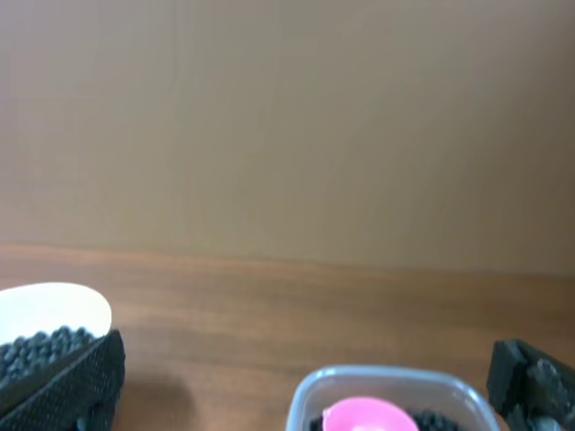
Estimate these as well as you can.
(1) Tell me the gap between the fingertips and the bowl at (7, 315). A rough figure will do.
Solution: 42 centimetres
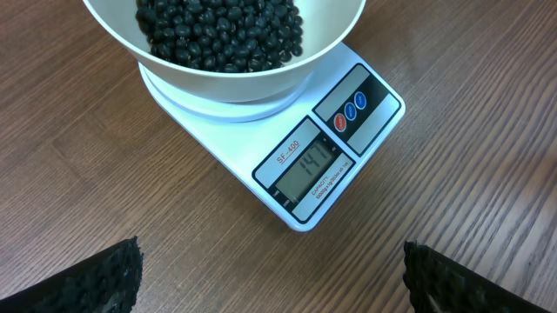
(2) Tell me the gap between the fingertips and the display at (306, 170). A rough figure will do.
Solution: 13 centimetres
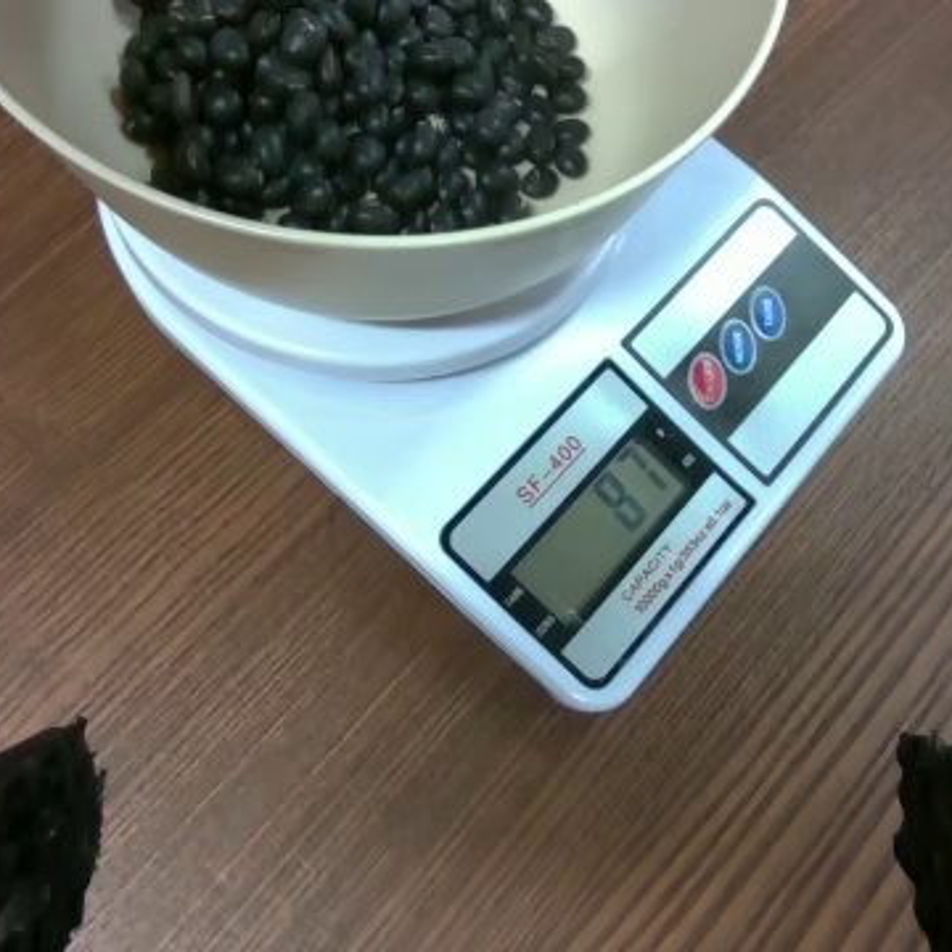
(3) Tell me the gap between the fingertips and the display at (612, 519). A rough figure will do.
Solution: 13 centimetres
